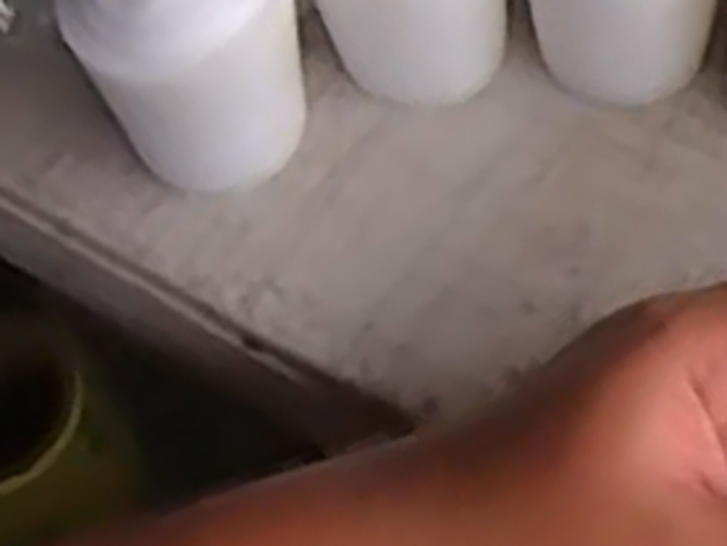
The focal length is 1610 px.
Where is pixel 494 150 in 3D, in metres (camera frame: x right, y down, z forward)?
(0.036, -0.034, 0.445)

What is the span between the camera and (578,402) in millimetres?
336

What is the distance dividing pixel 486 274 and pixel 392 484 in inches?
3.49

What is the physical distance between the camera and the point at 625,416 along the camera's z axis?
0.330 m

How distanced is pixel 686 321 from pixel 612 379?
20 millimetres

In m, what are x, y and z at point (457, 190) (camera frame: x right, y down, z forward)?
(0.026, -0.023, 0.442)

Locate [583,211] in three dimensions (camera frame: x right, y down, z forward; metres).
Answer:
(0.060, -0.017, 0.432)

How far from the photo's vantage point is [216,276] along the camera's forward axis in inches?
17.22

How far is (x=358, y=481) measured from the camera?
35.6 cm

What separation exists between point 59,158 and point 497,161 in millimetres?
124

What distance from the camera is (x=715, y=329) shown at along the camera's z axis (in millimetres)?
333

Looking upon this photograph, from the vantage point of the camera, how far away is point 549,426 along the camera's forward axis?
33.7 centimetres

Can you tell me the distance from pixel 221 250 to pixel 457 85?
8.1cm

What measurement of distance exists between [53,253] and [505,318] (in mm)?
140

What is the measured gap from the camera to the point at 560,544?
1.079 ft

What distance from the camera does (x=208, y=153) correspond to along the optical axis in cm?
42.9

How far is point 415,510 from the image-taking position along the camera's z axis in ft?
1.129
